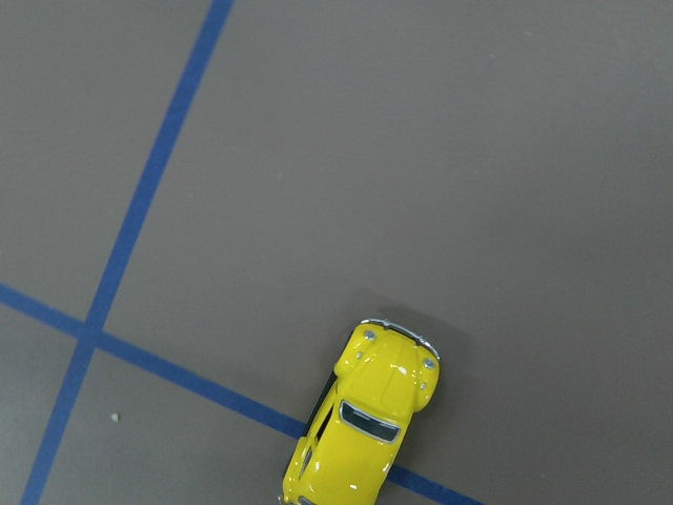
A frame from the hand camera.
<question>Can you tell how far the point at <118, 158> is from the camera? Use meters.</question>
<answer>Around 0.254 m.</answer>
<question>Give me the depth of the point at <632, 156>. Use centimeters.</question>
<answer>Around 23.8 cm.</answer>
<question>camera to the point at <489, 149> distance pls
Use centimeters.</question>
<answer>Around 24.2 cm.</answer>
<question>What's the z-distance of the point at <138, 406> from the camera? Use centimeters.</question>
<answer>Around 27.0 cm.</answer>
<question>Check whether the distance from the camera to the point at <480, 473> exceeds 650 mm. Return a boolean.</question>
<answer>False</answer>
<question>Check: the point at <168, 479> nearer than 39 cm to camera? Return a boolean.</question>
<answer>True</answer>
